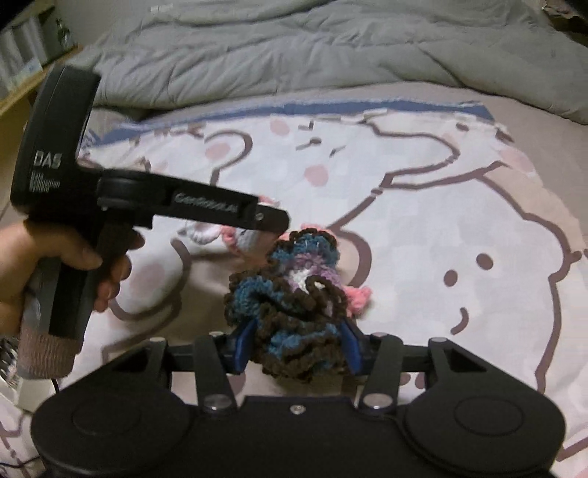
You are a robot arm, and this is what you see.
**Question:** How far is the pink doll near (239,239) from where the picture was taken, in cm? Leave out the unit.
**Answer:** 20.6

**Question:** From this vantage point, how far off is the spot at pixel (490,417), in cm? Leave out the unit.
**Answer:** 4.2

**Question:** the camera and the spot at pixel (347,333) less than 8cm apart? True or false?
**Answer:** False.

**Question:** In three-dimensional space, how far apart are the pink doll near (239,239) and the spot at pixel (117,82), in cm? Leave out the unit.
**Answer:** 65.9

